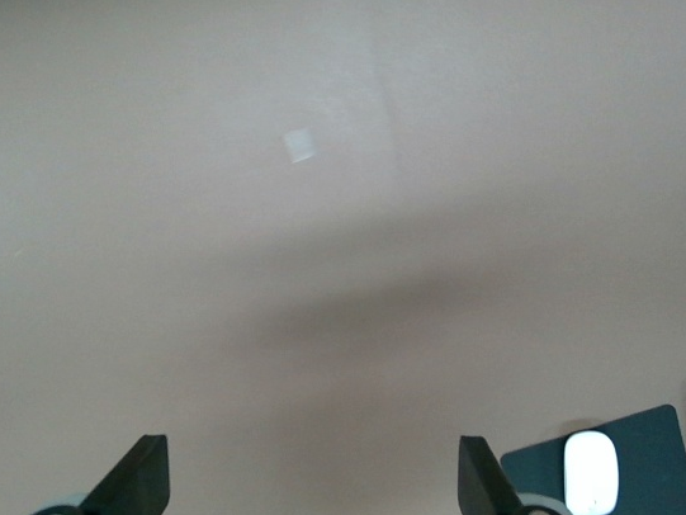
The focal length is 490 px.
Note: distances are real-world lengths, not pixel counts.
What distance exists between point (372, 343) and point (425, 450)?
0.149m

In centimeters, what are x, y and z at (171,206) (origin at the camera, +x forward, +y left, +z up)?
(52.0, 18.1, 5.4)

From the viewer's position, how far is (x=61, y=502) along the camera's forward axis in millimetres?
599

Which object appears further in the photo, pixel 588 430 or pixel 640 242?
pixel 588 430

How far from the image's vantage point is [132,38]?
0.485 metres

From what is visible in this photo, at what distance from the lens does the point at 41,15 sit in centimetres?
48.3

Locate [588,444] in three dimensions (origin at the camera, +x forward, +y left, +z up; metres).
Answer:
(0.552, -0.280, -0.213)

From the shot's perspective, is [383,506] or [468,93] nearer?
[468,93]

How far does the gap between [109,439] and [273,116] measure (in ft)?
1.386

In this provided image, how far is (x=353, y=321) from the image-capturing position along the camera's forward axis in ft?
1.779

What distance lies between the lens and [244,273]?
20.99 inches

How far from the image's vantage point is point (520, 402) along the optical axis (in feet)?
1.832

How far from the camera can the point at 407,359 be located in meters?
0.550

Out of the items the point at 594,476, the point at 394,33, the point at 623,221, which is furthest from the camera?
the point at 594,476

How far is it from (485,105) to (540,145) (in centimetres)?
7.0

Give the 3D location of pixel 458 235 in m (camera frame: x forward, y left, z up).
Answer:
(0.520, -0.122, 0.023)

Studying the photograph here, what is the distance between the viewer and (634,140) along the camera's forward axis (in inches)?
19.48

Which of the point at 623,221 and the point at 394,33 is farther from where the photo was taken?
the point at 623,221

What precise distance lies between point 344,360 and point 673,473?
0.414 meters

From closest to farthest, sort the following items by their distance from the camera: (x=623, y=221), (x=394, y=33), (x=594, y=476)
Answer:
(x=394, y=33) → (x=623, y=221) → (x=594, y=476)

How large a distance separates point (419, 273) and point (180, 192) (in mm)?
266

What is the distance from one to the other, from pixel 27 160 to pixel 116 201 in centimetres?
10.0

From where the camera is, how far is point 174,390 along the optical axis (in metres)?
0.564
